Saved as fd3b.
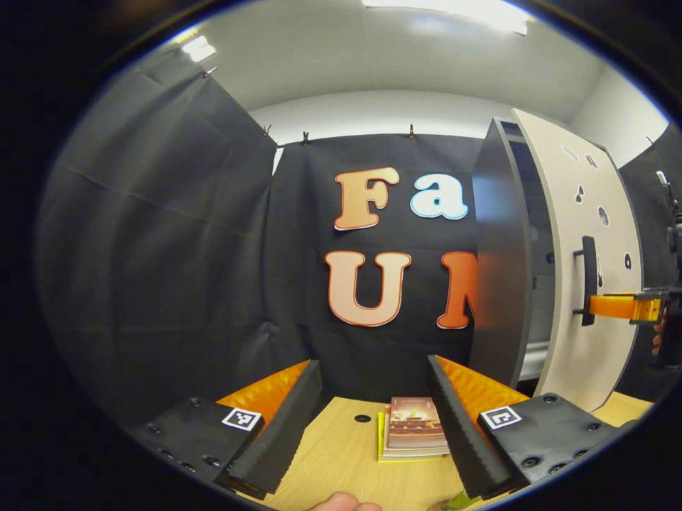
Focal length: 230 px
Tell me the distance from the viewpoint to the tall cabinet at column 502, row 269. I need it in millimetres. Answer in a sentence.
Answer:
The tall cabinet at column 502, row 269 sits about 439 millimeters away.
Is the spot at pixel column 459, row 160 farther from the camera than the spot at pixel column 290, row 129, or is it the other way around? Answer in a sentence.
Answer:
The spot at pixel column 290, row 129 sits farther back.
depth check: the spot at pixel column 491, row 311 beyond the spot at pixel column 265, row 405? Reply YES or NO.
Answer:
YES
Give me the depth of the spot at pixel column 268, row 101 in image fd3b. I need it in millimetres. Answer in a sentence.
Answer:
The depth is 1974 millimeters.
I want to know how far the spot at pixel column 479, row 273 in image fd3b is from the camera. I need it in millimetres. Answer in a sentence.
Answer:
It's about 640 millimeters away.
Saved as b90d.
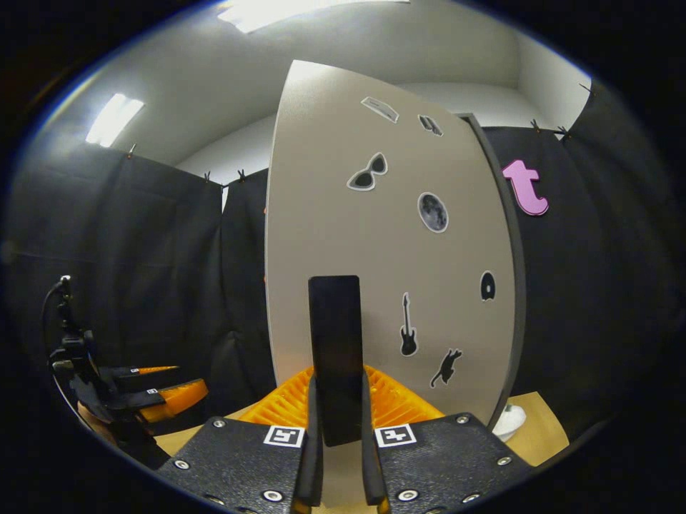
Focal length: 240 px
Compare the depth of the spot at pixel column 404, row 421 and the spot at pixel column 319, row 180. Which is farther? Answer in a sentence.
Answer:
The spot at pixel column 319, row 180 is farther.
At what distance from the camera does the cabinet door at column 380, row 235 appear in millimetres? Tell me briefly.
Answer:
Depth: 191 millimeters.
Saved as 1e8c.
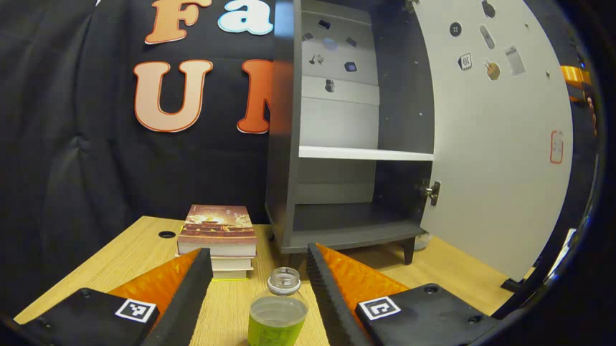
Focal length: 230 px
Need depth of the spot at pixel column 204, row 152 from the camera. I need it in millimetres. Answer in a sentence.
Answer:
It's 784 millimeters away.
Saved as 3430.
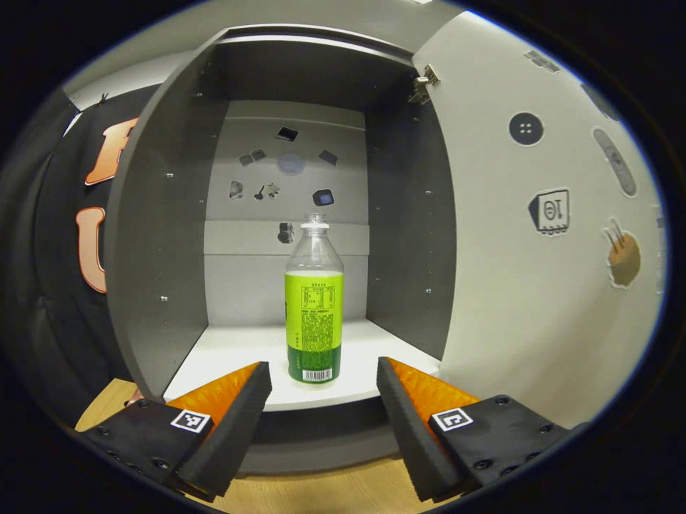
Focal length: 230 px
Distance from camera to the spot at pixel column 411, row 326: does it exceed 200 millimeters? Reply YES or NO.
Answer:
YES
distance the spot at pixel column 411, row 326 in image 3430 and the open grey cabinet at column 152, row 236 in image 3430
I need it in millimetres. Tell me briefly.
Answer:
~401 millimeters
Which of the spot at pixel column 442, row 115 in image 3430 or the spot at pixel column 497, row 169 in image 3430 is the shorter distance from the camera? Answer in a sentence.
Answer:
The spot at pixel column 497, row 169 in image 3430 is the nearer one.
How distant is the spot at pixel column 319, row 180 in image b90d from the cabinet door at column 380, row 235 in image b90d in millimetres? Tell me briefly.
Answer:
Straight line: 71 millimeters.
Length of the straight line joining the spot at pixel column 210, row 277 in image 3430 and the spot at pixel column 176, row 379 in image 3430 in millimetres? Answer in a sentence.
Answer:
I get 276 millimeters.
